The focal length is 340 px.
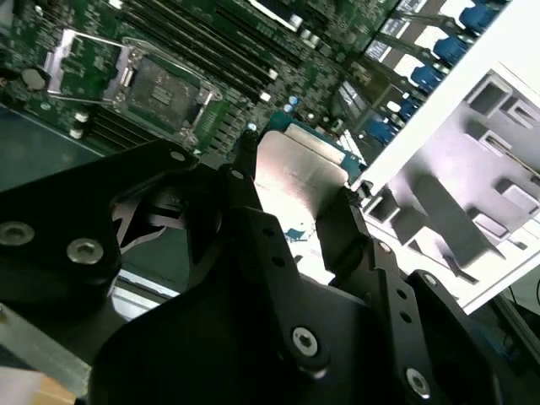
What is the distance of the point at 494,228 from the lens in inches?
16.40

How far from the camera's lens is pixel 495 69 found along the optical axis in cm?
32.8

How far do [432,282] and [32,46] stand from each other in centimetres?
38.2

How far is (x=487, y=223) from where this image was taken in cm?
41.3

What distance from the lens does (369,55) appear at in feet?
1.01

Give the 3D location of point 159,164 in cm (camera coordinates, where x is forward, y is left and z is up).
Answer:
(9.7, 3.1, 1.1)

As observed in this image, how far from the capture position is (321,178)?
5.80 inches

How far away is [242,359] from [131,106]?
1.082 ft

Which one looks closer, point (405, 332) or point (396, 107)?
point (405, 332)

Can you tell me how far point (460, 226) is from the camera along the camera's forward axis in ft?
1.03

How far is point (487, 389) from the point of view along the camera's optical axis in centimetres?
7.6

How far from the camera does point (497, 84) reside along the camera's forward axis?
299 mm

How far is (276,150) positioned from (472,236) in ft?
0.79

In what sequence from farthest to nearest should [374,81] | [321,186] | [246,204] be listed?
[374,81] → [321,186] → [246,204]

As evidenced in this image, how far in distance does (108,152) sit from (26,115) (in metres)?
0.09

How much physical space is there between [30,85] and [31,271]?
0.35m

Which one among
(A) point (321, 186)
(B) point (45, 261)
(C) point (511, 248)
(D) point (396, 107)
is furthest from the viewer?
(C) point (511, 248)

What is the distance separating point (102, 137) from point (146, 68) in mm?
91

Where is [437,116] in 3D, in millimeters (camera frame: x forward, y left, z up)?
(188, -95, 47)

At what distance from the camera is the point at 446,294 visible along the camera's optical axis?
0.10 meters

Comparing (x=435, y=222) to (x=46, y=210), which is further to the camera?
(x=435, y=222)

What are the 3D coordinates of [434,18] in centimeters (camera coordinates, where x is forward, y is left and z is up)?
(21.1, -10.6, 11.6)

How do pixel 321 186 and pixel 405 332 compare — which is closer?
pixel 405 332
